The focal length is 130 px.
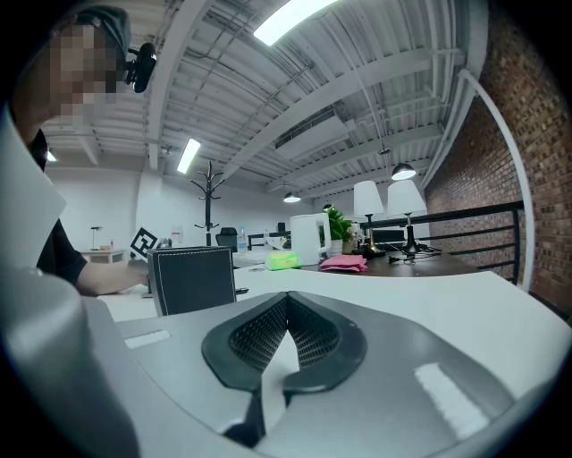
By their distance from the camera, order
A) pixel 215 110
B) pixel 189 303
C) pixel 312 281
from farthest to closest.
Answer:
pixel 215 110, pixel 312 281, pixel 189 303

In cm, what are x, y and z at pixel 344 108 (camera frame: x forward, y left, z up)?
(190.1, -105.4, 215.8)

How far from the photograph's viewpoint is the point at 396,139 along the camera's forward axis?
2379 mm

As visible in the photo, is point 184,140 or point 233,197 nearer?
point 184,140

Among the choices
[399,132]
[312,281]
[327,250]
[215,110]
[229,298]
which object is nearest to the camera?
[229,298]

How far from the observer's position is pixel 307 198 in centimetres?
586.8

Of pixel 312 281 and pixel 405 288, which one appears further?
pixel 312 281

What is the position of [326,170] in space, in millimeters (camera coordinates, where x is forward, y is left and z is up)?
(4408, -1379, 1946)

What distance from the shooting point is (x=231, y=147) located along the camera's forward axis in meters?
3.002

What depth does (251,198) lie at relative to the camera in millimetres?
4621

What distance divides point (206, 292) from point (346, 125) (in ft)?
9.802

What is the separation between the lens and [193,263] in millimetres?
140

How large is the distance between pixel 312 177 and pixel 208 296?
500.2cm

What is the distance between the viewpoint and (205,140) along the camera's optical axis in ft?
8.536

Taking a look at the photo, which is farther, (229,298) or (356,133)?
(356,133)

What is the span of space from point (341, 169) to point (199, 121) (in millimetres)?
4387

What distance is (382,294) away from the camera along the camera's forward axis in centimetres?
21.8

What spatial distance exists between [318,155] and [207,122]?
300.7 cm

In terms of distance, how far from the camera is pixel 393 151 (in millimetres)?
3109

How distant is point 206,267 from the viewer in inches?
5.95

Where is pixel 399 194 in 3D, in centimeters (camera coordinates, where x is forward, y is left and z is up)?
(57.7, -58.4, 16.5)

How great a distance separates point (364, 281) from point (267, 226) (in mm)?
4585

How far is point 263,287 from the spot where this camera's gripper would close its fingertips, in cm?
26.3

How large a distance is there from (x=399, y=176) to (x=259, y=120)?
3.235 metres

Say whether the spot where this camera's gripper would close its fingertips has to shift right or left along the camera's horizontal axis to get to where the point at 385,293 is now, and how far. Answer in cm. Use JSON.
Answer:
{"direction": "right", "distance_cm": 20.4}

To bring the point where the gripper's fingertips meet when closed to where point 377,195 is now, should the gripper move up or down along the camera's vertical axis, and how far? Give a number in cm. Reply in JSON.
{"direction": "up", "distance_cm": 21.1}

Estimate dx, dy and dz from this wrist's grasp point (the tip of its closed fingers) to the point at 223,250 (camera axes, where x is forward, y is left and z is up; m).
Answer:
(0.062, 0.077, 0.020)
